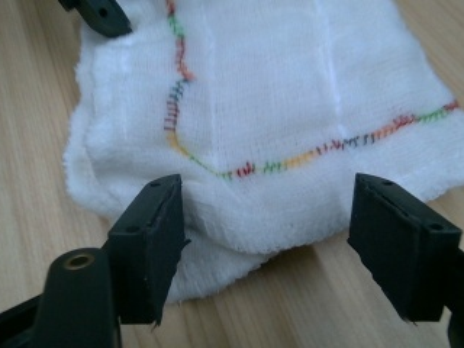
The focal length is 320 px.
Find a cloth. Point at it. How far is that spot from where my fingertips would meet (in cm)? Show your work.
Where the fingertips would meet: at (265, 192), depth ≈ 11.2 cm
Cloth: at (264, 97), depth ≈ 11.6 cm
Forward = object depth − fingertip depth = 11.6 − 11.2 = 0.4 cm
Right of the fingertips ≈ 0.0 cm
Down from the fingertips ≈ -3.4 cm
Total distance = √(forward² + right² + down²) = √(0.4² + 0.0² + (-3.4)²) = 3.4 cm
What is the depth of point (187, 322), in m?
0.11
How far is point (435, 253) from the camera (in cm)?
6.5
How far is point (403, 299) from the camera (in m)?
0.07
